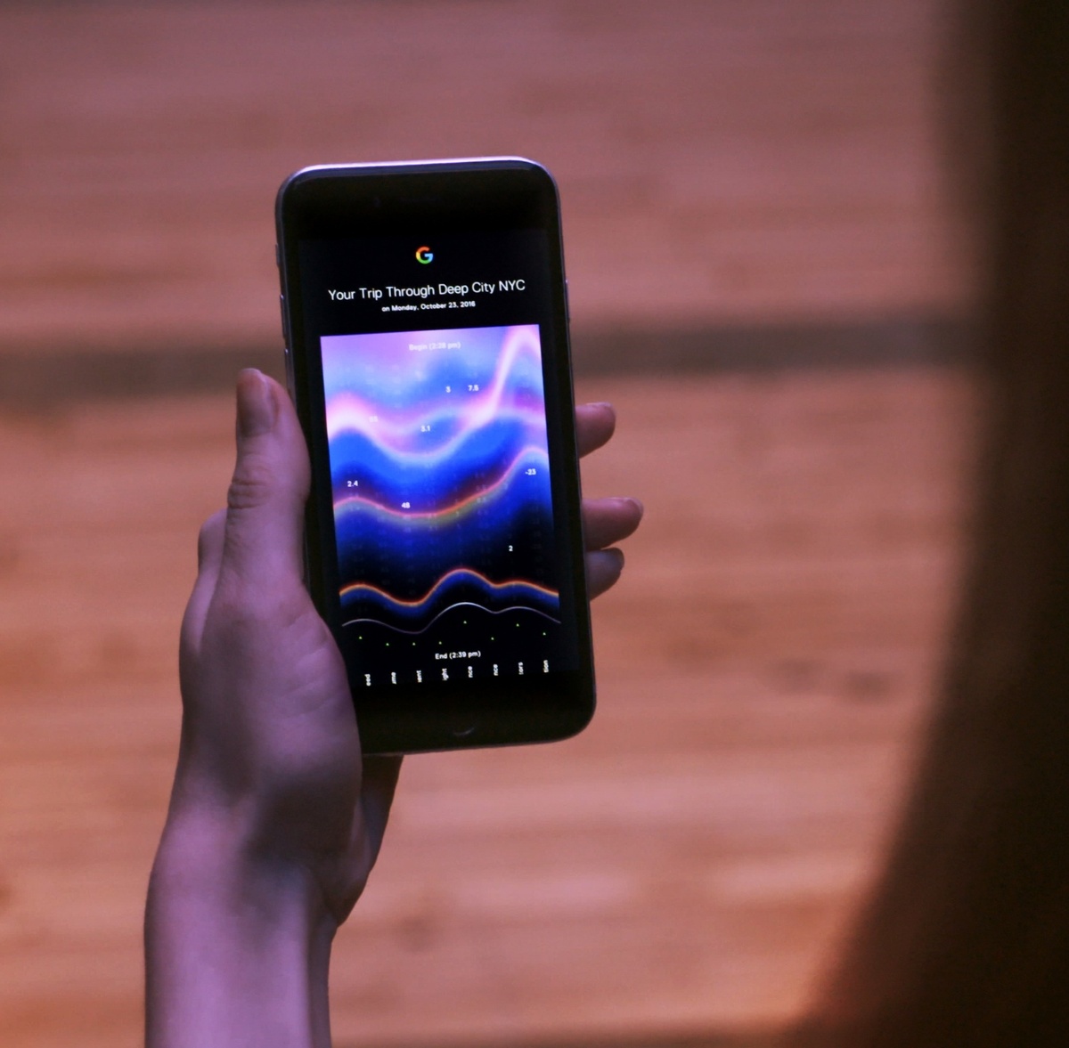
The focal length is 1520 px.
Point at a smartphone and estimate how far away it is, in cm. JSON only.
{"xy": [438, 448], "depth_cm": 41.0}
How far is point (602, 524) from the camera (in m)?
0.455
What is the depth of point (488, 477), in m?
0.410
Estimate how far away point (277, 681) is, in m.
0.379
